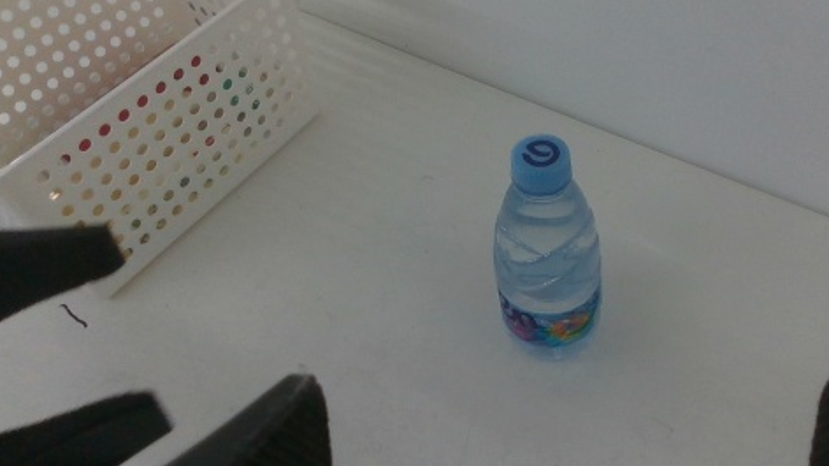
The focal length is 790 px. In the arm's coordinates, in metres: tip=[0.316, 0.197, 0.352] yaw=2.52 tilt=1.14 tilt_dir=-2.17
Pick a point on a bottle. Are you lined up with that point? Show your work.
Bottle: at (548, 250)
Spot straight below the gripper: below the picture
Gap right in the picture ≈ -0.004 m
Gap up in the picture ≈ 0.241 m
Picture right, in the arm's axes = (cos(yaw), sin(yaw)) = (cos(2.52), sin(2.52)) = (-0.813, 0.582)
Picture up, in the arm's axes = (-sin(yaw), cos(yaw)) = (-0.582, -0.813)
Move = gap right · picture right + gap up · picture up = -0.004 · (-0.813, 0.582) + 0.241 · (-0.582, -0.813) = (-0.137, -0.198) m
New position = tip + move = (0.316, 0.197) + (-0.137, -0.198) = (0.179, -0.001) m
Length of the move = √((-0.137)² + (-0.198)²) = 0.241 m
Lined up (within 0.02 m)? 0.241 ≥ 0.02, so no
